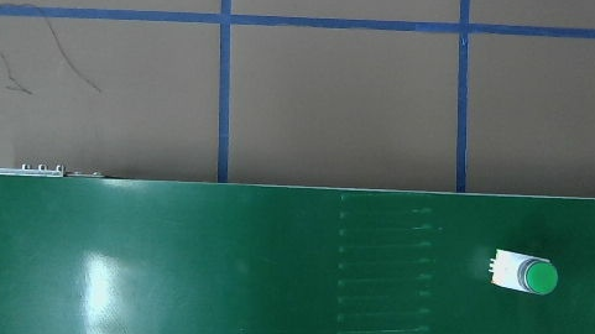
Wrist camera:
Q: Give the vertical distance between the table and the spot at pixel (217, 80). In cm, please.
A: 0.0 cm.
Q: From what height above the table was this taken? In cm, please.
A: 57.0 cm.
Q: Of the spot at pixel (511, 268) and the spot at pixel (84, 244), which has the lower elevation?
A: The spot at pixel (84, 244).
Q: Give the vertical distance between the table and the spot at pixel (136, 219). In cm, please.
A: 7.0 cm.
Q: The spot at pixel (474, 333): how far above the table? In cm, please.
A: 7.6 cm.
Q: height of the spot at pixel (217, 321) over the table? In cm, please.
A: 7.1 cm.
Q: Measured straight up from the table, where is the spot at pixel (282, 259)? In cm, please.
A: 7.1 cm.
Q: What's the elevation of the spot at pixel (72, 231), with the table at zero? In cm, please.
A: 7.0 cm.
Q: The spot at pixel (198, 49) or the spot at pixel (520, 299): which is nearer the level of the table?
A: The spot at pixel (198, 49).
